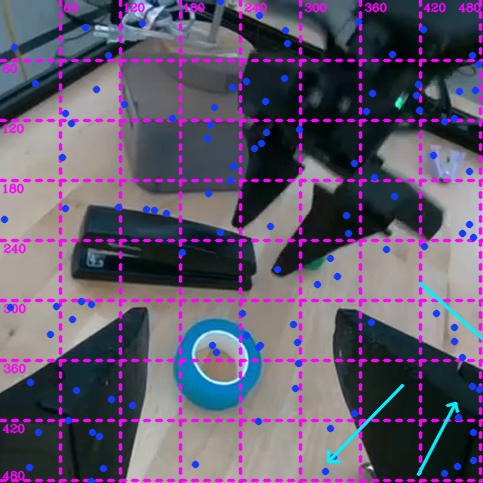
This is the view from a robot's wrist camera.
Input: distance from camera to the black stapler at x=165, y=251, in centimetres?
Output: The depth is 34.4 cm.
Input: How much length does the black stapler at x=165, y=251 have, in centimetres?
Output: 14.4 cm end to end.
